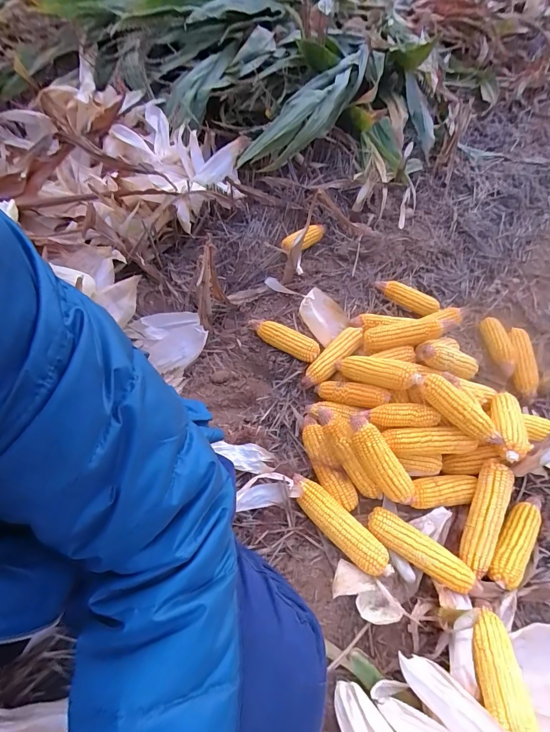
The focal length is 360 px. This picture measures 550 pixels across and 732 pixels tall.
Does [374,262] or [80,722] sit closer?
[80,722]

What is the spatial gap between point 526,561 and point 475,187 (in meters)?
1.290

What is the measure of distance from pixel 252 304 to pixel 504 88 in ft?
6.685

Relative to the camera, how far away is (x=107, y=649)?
209mm

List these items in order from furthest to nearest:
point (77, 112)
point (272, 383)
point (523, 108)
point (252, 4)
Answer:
point (523, 108) > point (252, 4) > point (77, 112) > point (272, 383)

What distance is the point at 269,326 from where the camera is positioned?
2.825ft

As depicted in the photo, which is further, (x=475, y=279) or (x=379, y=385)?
(x=475, y=279)

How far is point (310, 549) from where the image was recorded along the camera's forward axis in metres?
0.663

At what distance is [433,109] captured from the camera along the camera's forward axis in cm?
168.2

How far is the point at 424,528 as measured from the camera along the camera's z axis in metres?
0.693

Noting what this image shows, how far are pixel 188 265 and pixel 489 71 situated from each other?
2299mm

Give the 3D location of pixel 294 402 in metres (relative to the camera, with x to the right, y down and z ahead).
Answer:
(0.045, 0.084, 0.830)

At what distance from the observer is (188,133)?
1.105 m

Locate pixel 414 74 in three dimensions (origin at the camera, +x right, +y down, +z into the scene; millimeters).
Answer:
(598, -1253, 1562)

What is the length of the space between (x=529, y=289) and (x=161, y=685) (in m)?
1.337

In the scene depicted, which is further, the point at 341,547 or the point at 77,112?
the point at 77,112

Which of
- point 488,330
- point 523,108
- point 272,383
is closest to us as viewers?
point 272,383

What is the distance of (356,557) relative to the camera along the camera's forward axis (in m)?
0.632

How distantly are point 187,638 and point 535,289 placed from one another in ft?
4.382

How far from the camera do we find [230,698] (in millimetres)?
218

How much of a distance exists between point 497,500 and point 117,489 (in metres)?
0.717

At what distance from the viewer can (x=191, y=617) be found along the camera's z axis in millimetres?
214

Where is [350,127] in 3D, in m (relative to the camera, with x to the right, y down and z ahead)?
(0.290, -0.912, 1.391)
